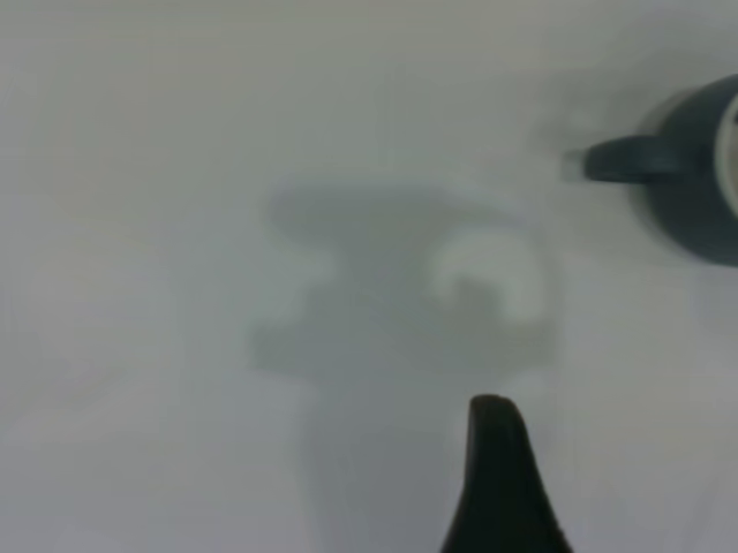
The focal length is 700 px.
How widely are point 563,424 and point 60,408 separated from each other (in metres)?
0.273

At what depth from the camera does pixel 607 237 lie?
37.4 centimetres

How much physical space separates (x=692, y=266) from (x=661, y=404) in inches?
2.93

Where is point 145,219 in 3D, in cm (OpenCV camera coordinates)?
(-12.6, -3.6, 38.6)

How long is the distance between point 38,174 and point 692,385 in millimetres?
368

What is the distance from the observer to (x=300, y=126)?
1.250ft

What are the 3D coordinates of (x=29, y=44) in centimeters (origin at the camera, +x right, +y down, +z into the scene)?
(-18.9, -13.1, 38.8)

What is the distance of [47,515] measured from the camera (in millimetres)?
394

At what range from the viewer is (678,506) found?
14.77 inches

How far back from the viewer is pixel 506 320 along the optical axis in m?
0.378

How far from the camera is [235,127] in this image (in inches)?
15.07

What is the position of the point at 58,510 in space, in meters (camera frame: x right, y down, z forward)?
(-0.176, 0.125, 0.394)

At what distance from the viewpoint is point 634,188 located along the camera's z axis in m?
0.372

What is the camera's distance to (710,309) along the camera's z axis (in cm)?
37.2

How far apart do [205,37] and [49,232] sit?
136 millimetres

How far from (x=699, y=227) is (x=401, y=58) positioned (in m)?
0.172

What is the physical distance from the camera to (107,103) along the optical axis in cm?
38.6

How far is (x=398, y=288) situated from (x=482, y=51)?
0.133 metres
